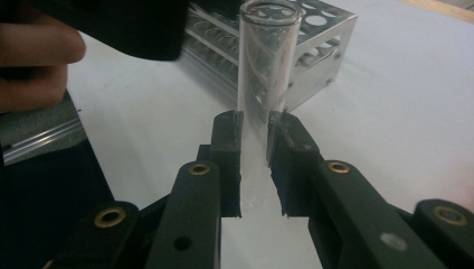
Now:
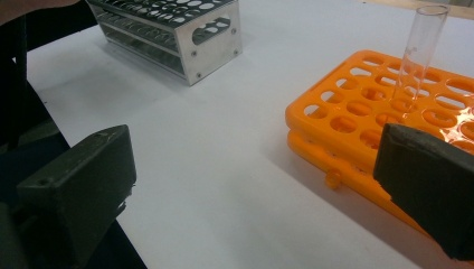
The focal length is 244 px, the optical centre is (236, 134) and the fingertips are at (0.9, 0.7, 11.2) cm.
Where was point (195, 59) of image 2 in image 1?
[289, 91]
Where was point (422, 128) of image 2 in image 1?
out of view
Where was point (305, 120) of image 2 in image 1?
out of view
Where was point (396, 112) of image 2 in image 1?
out of view
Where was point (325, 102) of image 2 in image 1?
out of view
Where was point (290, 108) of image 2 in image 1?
out of view
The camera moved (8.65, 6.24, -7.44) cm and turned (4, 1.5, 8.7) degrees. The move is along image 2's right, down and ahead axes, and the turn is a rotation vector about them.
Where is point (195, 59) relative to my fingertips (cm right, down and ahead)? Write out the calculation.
In image 1: (289, 91)
Lens distortion: small
Without the rotation = (289, 91) rotated by (-4, -1.5, -8.7) degrees = (276, 102)
Disparity in x = 276 - 195 = 81 px
Pixels from centre = 276 - 236 = 40 px
Depth = (focal length * move right - pixels from centre * move ahead) / disparity = (244 * 8.65 - 40 * (-7.44)) / 81 = (2110.6 - (-297.6)) / 81 = 2408.2 / 81 = 29.7 cm
Right of the camera = (x - centre x) * depth / focal length = (195 - 236) * 29.7 / 244 = -5.0 cm
Down from the camera = (y - centre y) * depth / focal length = (59 - 134) * 29.7 / 244 = -9.1 cm
From the fingertips = (right, down, depth) - fingertips = (-5.0, -9.1, 29.7) - (0.9, 0.7, 11.2) = (-5.9, -9.8, 18.5) cm
Would closing now pinch that exact spot? no
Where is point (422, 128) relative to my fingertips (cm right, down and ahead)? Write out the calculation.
In image 1: out of view, so can't triangulate
Depth by eye ~ 16.2 cm
Right of the camera ~ 12.5 cm
Down from the camera ~ -0.4 cm
From the fingertips = (right, down, depth) - fingertips = (12.5, -0.4, 16.2) - (0.9, 0.7, 11.2) = (11.6, -1.1, 5.0) cm
Would closing now pinch that exact spot? no
